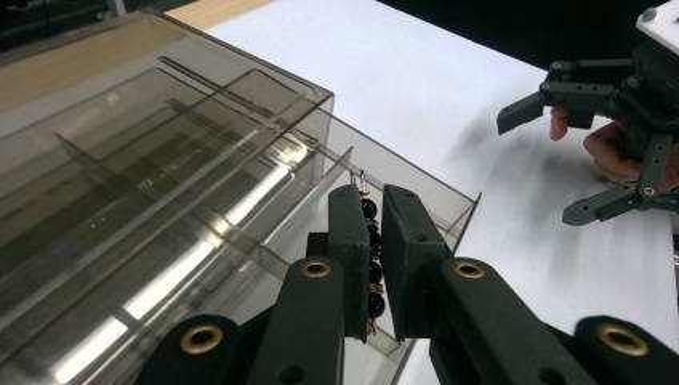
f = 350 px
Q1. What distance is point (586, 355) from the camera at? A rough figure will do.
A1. roughly 5 centimeters

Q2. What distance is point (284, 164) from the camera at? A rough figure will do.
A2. roughly 18 centimeters

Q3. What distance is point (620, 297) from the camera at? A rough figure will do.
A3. roughly 25 centimeters

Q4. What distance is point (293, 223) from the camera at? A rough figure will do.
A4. roughly 23 centimeters

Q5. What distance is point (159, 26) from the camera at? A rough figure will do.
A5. roughly 21 centimeters

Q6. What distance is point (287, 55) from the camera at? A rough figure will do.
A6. roughly 39 centimeters

